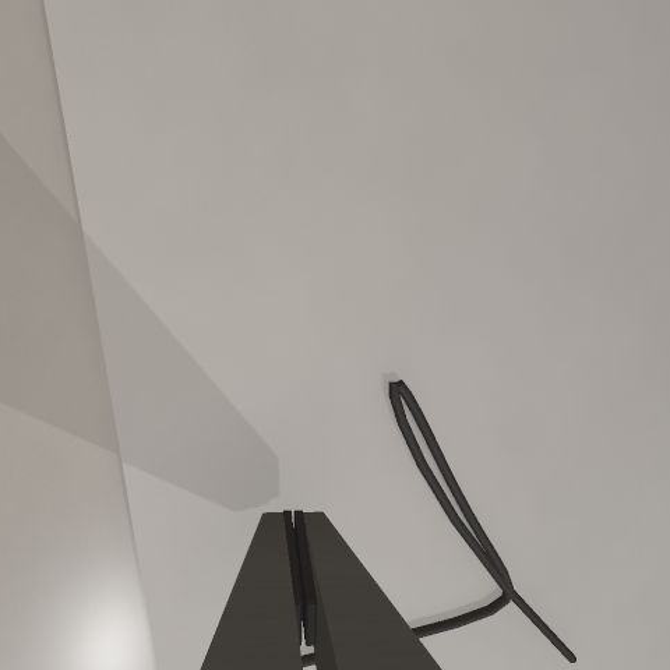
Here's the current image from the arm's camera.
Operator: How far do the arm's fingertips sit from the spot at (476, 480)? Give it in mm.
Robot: approximately 69 millimetres
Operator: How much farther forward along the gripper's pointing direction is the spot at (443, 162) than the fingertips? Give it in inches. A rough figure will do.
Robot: approximately 1 inch
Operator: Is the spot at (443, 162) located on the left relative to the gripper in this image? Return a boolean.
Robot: false
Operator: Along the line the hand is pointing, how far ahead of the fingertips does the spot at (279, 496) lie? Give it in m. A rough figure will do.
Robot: approximately 0.01 metres
